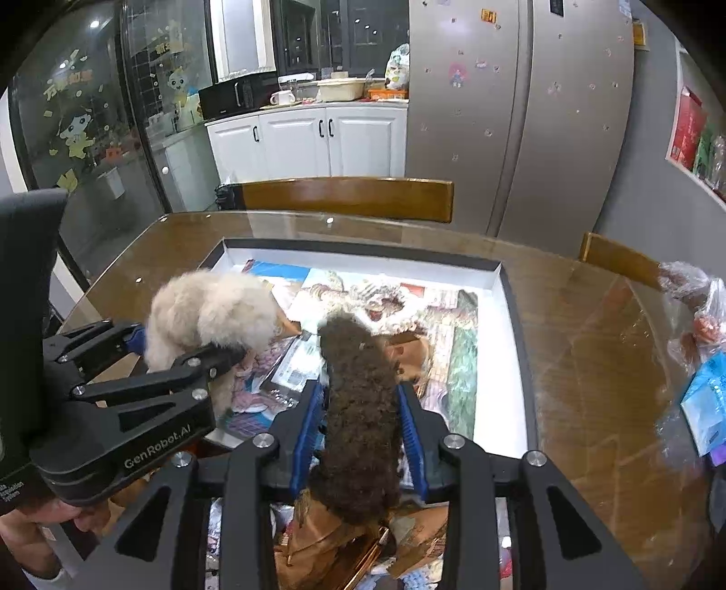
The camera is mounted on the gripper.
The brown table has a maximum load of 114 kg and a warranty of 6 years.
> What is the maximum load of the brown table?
The brown table has a maximum load of 114 kg.
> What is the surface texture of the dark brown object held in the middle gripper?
It has a fuzzy, fluffy texture.
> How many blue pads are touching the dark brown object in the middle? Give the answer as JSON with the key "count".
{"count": 2}
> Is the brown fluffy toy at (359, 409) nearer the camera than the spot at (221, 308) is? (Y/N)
Y.
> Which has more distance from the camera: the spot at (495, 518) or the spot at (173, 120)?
spot at (173, 120)
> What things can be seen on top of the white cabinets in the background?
A black microwave, a white cup, a pale basin and a plastic bag are on top of the white cabinets.
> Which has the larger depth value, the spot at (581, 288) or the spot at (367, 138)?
spot at (367, 138)
